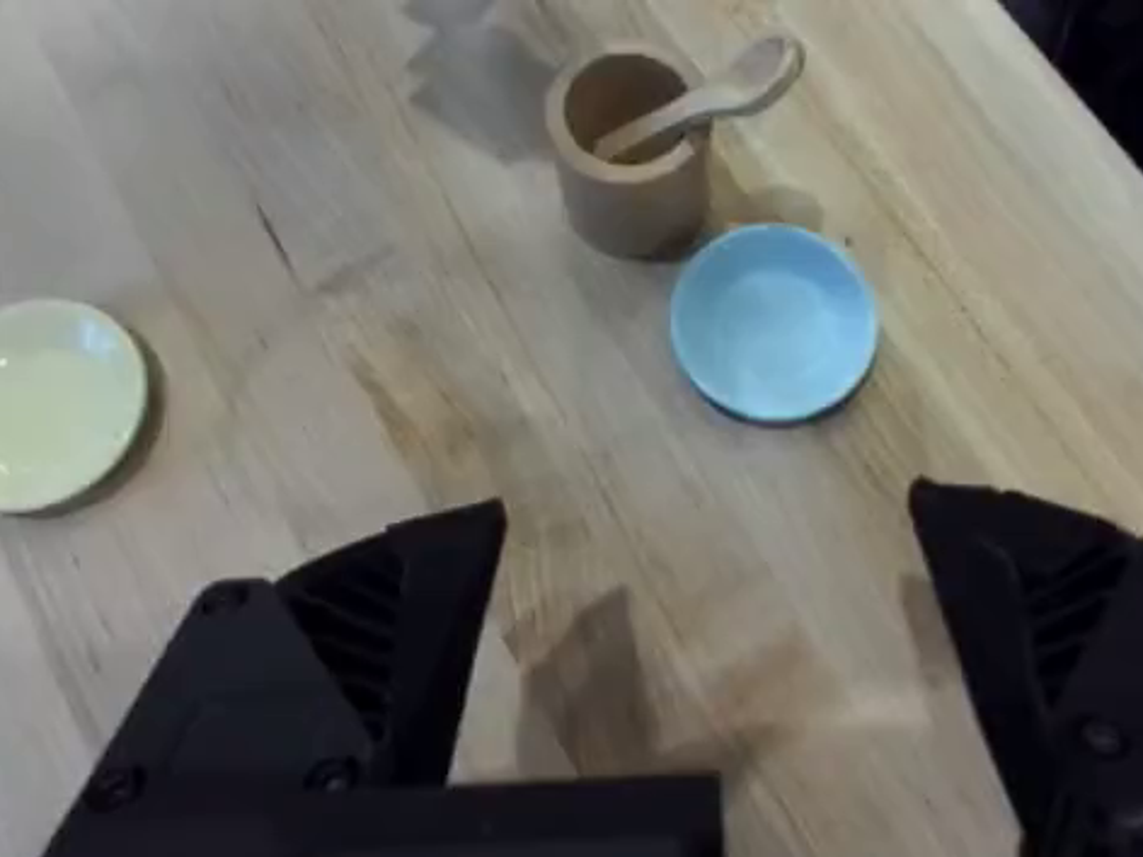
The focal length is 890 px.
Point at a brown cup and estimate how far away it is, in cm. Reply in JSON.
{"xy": [638, 202], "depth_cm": 31.2}
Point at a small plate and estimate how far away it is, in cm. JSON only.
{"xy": [37, 383], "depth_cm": 32.8}
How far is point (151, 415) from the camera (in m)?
0.33
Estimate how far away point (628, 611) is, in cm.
31.8
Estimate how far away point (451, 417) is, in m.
0.33
